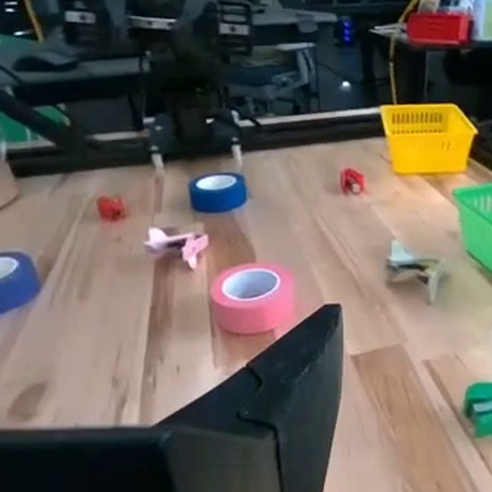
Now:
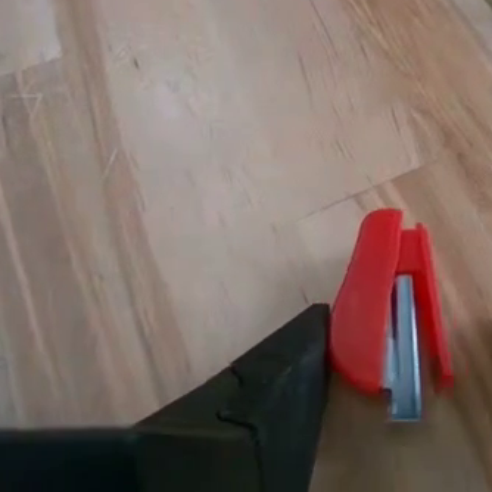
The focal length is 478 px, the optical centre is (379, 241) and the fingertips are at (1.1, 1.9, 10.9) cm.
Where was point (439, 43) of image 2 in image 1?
[425, 439]
